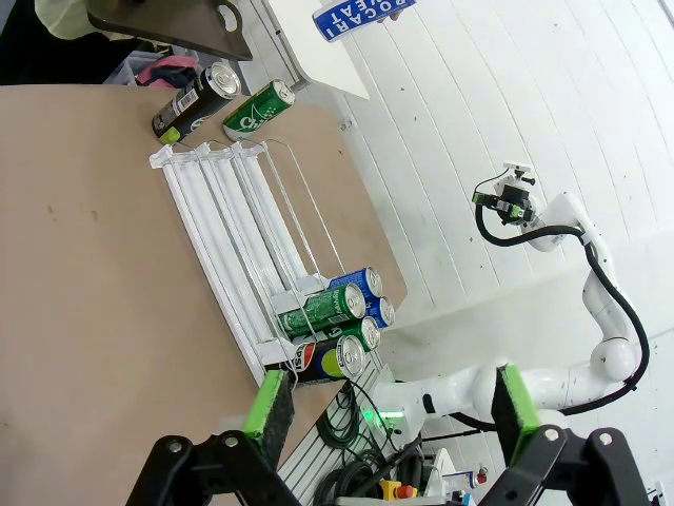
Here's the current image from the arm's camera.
[request] Which has the larger distance to the camera, point (572, 252) or point (362, 358)? Format: JSON
[reply] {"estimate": "point (572, 252)"}
[request] In three-dimensional space, how far apart are point (562, 83) and point (343, 61)? I need it in m. Format: JSON
[reply] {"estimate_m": 1.07}
[request] How far away from the viewer does point (95, 128) sit? I need it in m. Format: JSON
[reply] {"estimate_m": 0.40}
[request] depth of point (613, 438)
I need it in m. Format: JSON
[reply] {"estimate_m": 0.08}
